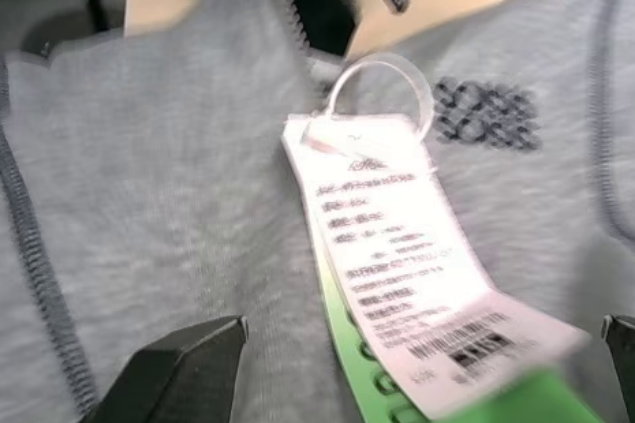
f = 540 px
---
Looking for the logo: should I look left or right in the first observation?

Right

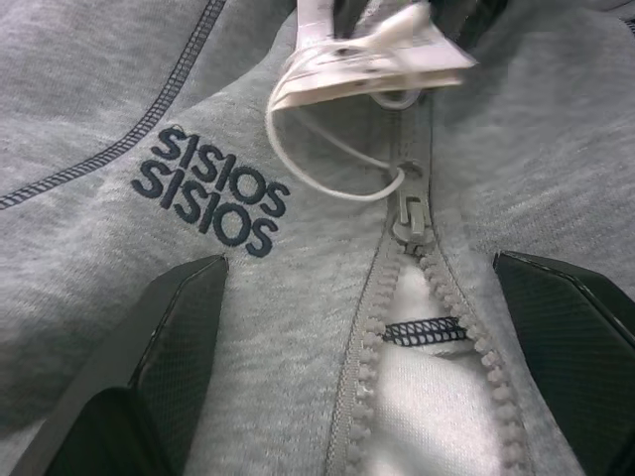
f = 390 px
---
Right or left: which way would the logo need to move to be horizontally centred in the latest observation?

Right

